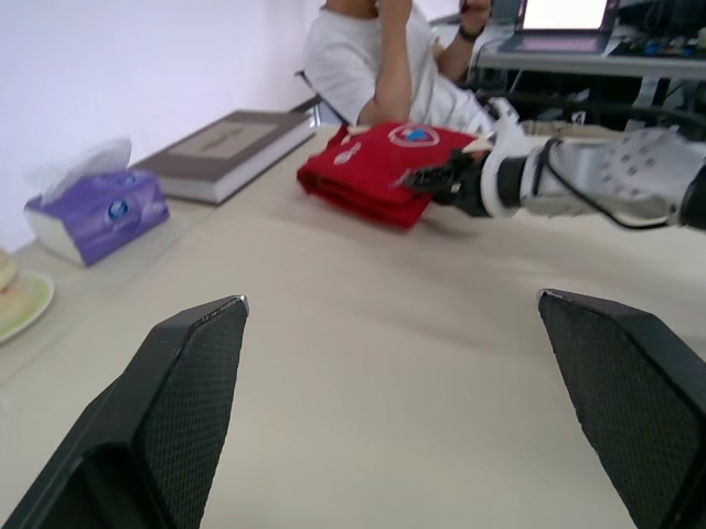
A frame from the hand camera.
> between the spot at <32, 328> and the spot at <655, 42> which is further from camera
The spot at <655, 42>
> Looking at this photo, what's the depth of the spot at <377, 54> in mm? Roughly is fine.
About 1013 mm
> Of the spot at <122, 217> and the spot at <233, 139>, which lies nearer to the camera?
The spot at <122, 217>
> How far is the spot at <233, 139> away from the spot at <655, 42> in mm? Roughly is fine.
About 1200 mm
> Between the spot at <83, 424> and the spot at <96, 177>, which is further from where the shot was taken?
The spot at <96, 177>
